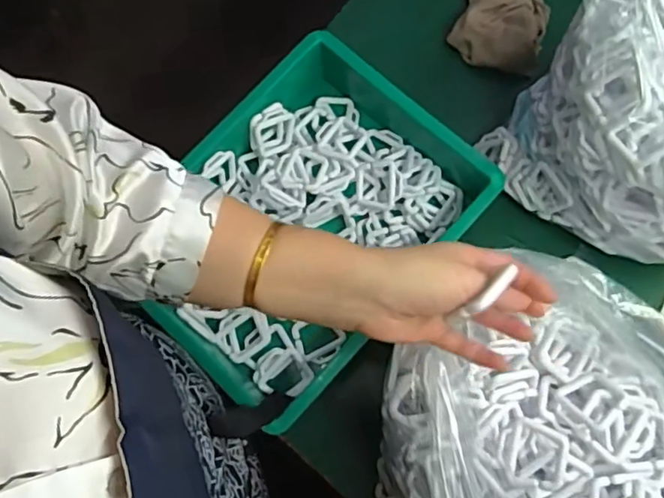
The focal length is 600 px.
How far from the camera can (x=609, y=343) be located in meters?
0.52

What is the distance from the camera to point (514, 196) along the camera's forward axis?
66.9cm

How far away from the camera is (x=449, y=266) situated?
1.255ft

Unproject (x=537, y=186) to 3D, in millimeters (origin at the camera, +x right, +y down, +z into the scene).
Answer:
(222, -67, 646)

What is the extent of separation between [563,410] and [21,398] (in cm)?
41.5

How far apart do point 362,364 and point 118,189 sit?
36.8 centimetres

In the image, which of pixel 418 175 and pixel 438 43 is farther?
pixel 438 43

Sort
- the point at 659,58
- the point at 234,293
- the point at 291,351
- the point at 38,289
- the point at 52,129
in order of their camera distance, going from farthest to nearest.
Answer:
the point at 291,351
the point at 659,58
the point at 234,293
the point at 52,129
the point at 38,289

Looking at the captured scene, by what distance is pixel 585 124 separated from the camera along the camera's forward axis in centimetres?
51.6

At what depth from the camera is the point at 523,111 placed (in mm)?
643

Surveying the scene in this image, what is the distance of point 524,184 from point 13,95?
506 mm

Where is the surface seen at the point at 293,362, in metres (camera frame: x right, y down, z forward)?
(-0.041, 0.121, 0.640)

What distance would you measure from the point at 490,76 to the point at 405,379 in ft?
1.32

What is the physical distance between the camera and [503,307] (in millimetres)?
412

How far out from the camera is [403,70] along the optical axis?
0.74 meters

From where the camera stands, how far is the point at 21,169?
0.976ft

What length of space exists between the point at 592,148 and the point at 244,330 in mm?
390

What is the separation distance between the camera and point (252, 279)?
0.38 meters

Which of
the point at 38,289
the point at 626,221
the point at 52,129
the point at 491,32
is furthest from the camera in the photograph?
the point at 491,32

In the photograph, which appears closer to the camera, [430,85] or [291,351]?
[291,351]

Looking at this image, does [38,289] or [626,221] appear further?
[626,221]

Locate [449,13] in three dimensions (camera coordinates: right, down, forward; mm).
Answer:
(148, -298, 757)

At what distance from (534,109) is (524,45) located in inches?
4.08
